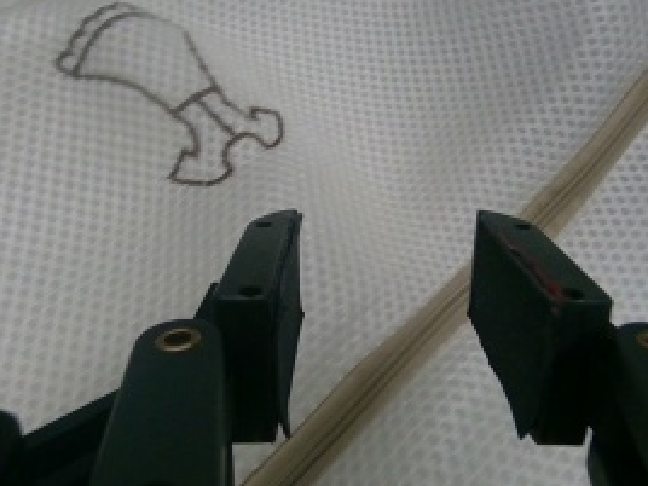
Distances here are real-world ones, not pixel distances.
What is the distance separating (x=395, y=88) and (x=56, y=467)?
0.182 meters

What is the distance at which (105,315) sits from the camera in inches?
6.07

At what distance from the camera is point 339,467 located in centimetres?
13.9

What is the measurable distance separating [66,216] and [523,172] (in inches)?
6.20

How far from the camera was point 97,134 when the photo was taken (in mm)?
182

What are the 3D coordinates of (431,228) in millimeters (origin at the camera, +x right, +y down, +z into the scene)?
(38, -5, 183)

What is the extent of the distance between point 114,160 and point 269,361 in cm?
12.7

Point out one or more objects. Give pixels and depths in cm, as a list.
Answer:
- zipper (453, 298): 16.6 cm

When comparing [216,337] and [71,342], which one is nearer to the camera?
[216,337]

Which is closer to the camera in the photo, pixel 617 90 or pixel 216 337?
pixel 216 337

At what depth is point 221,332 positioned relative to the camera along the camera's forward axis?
7.7cm

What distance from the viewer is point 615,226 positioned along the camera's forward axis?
18.0cm

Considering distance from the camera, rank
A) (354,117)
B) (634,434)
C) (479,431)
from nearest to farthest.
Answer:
(634,434) → (479,431) → (354,117)

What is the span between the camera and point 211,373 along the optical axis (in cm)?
6.6

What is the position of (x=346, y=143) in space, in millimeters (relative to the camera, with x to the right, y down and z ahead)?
(9, -38, 202)

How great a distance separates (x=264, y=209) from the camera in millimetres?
178

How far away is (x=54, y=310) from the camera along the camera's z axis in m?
0.153

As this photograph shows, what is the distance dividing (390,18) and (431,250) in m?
0.107
